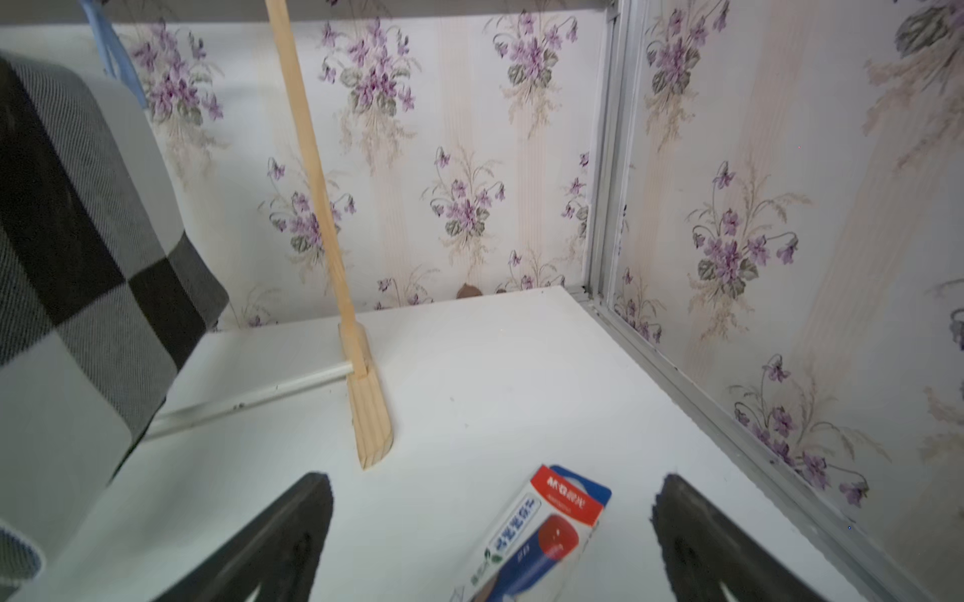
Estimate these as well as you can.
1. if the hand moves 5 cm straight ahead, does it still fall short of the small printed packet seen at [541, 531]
yes
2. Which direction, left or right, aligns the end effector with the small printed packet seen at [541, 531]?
The small printed packet seen at [541, 531] lies to the gripper's right.
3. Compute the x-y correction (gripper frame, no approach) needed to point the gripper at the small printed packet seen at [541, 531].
Aligning the claw with the small printed packet seen at [541, 531] in the gripper's frame takes 3.4 cm to the right and 12.5 cm down.
